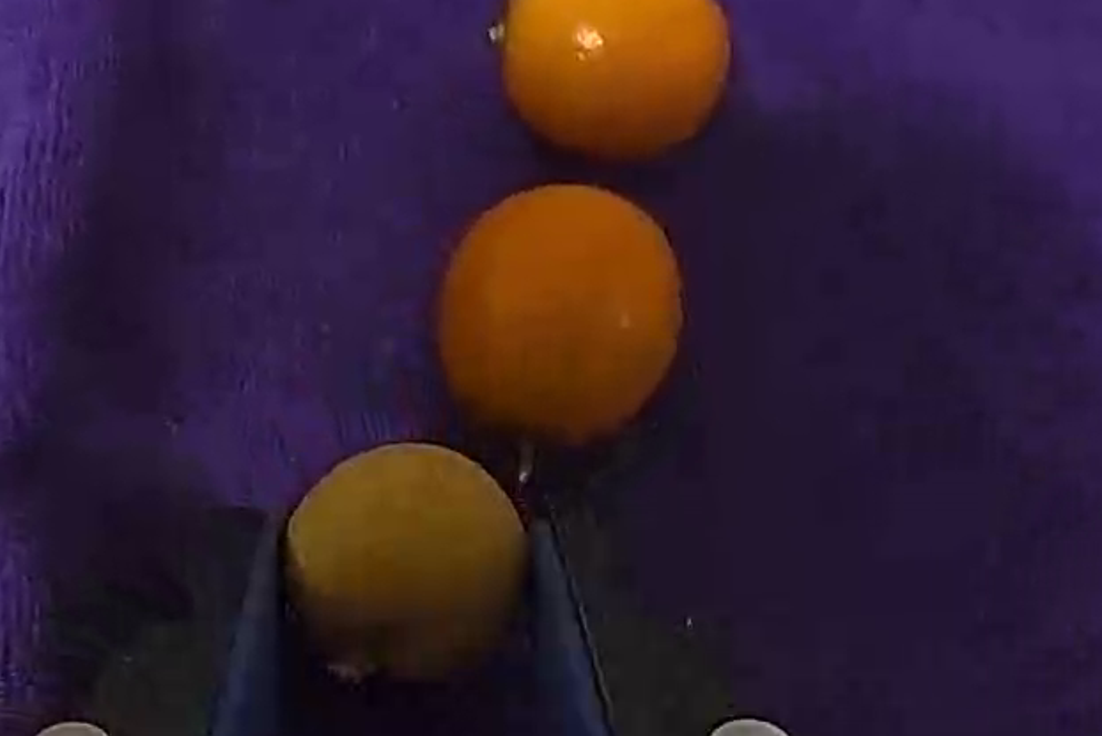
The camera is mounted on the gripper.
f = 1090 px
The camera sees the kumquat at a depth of 11 cm.
